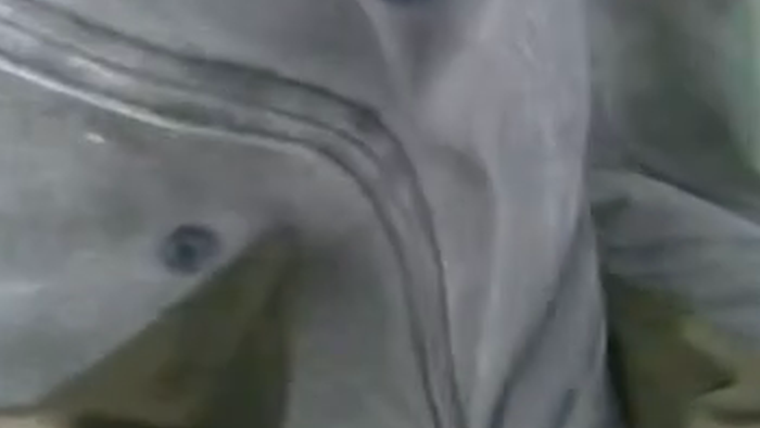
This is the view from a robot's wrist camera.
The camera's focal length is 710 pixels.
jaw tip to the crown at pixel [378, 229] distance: 2 cm
